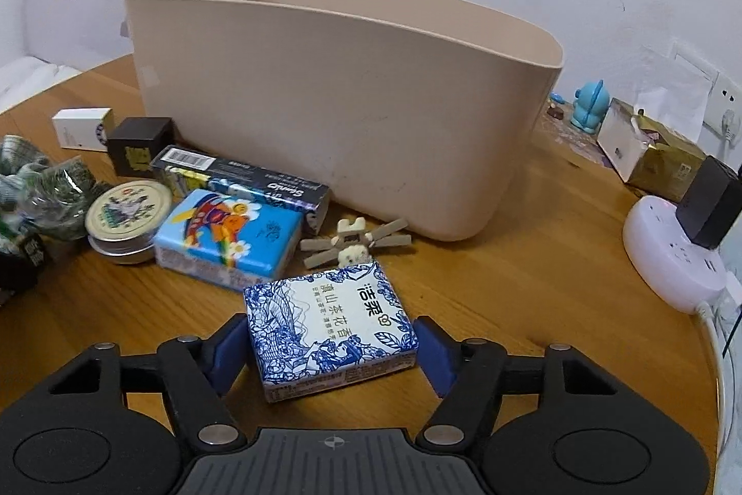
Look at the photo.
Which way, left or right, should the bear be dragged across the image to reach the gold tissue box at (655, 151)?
Right
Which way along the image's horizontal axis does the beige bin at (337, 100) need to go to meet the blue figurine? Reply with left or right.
Right
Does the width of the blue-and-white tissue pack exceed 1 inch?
Yes
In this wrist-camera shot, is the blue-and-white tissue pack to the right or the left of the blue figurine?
Left
